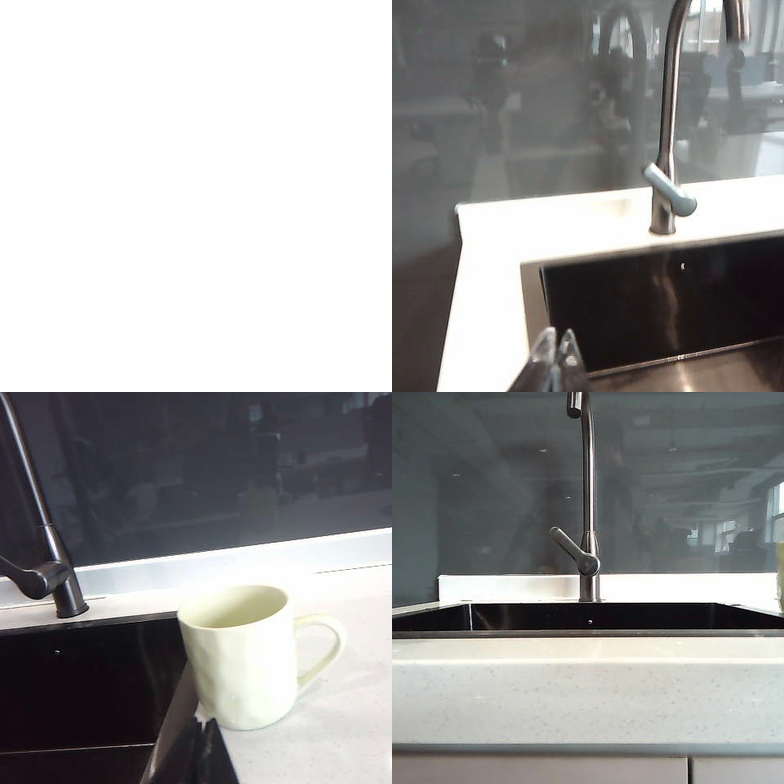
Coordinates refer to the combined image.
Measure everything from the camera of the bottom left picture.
**Question:** The mug at [241, 655] — how wide is it in reality?
a. 11.6 cm
b. 29.1 cm
c. 18.4 cm
**Answer:** a

**Question:** distance camera the mug at [241, 655]
a. 25.8 cm
b. 40.9 cm
**Answer:** a

